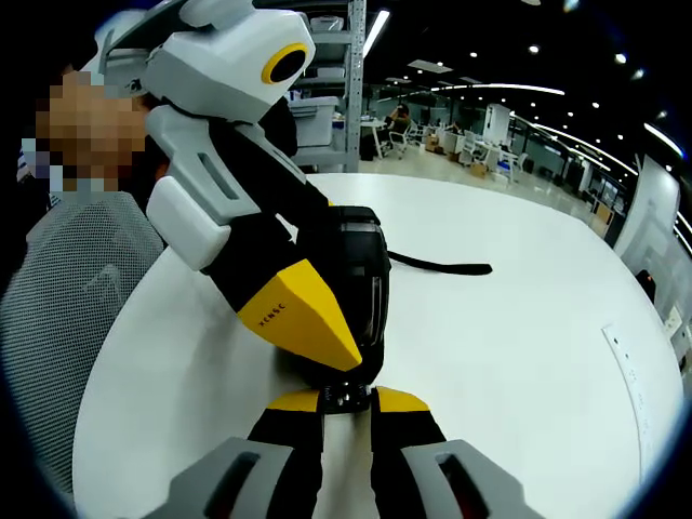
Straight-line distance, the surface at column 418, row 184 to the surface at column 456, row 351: 40 centimeters.
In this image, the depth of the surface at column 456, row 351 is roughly 15 centimeters.
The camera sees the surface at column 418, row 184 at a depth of 45 centimeters.
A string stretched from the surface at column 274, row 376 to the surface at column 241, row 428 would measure 4 centimeters.
